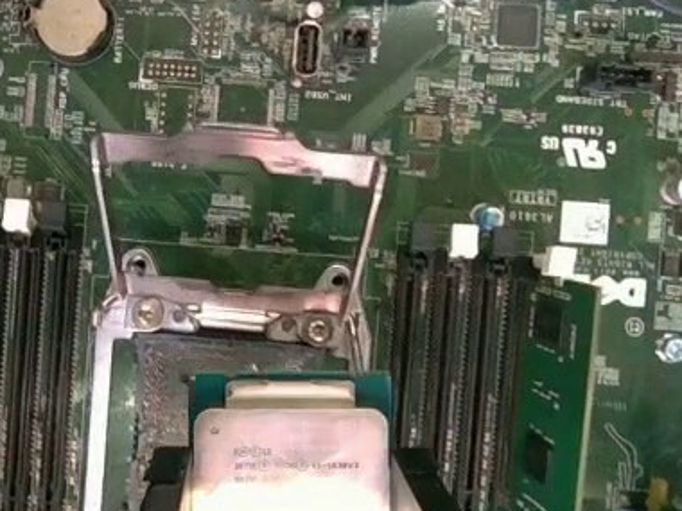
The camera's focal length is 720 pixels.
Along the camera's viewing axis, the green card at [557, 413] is 18.3 centimeters out.
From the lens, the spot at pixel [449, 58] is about 19.8 centimeters away.
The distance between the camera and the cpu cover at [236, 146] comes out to 19.2 centimeters.
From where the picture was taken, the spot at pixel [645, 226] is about 20.7 centimeters away.
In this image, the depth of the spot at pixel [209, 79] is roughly 19.2 centimeters.
